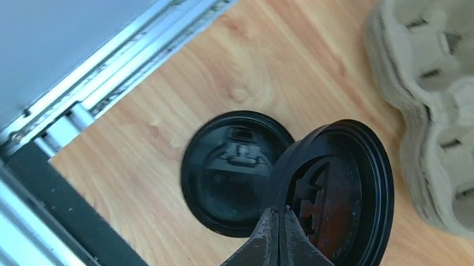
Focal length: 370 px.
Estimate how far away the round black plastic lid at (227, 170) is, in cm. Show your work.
True size ≈ 9.0 cm
Opposite edges: (204, 224), (254, 112)
Size in the image = √((254 - 204)² + (224 - 112)²) = 123 px
Depth = focal length · true size / size in the image = 370 · 9.0 / 123 = 27.1 cm
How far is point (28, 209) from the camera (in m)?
0.32
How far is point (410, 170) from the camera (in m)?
0.31
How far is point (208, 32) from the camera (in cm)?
34.1
